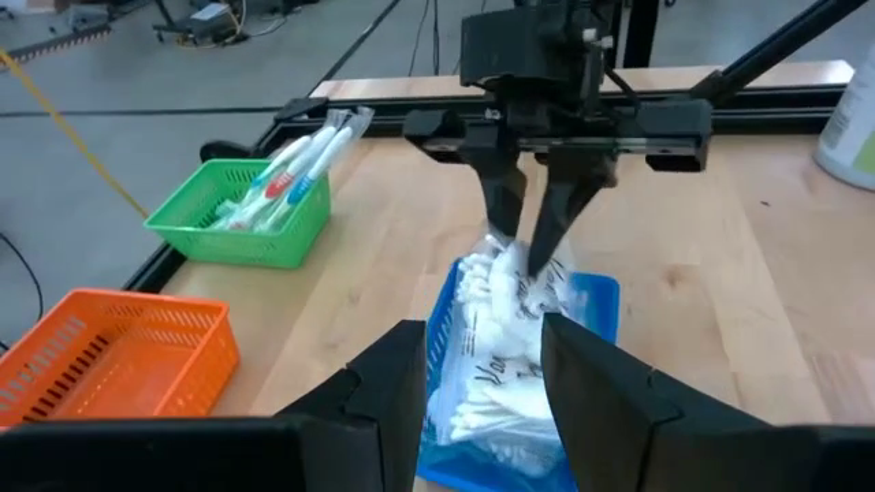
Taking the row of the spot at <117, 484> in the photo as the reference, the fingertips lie above it.
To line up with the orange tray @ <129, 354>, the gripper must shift left.
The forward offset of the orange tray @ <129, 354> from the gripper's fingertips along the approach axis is 21.7 cm.
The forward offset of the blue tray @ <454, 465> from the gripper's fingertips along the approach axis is 8.8 cm.
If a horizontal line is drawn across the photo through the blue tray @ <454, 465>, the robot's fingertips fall above it.
